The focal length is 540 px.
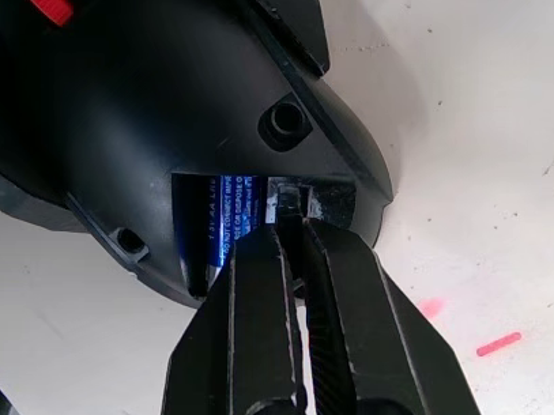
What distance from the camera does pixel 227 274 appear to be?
0.08 metres

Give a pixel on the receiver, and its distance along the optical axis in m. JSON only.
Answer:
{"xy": [287, 203], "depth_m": 0.109}

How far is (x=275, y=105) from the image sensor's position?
0.323 ft

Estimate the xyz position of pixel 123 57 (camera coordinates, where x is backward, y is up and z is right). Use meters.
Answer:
(-0.097, 0.027, -0.028)

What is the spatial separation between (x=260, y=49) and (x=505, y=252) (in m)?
0.08

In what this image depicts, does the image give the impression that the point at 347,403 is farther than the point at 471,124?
No

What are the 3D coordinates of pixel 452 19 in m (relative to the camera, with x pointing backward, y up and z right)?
(-0.115, 0.039, 0.037)

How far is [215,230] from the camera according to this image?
11.8cm

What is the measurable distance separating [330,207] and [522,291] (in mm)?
58

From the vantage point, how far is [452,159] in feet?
0.41

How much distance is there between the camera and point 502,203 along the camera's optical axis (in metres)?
0.13

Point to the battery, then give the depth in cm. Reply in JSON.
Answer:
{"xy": [222, 223], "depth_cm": 11.7}

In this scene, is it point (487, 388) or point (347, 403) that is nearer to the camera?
point (347, 403)

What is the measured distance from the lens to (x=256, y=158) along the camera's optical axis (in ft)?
0.32

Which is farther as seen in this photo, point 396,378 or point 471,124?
point 471,124

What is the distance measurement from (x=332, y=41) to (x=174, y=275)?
61 mm

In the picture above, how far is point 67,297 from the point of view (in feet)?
0.50

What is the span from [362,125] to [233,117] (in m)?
0.04

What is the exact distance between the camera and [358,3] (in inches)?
4.56
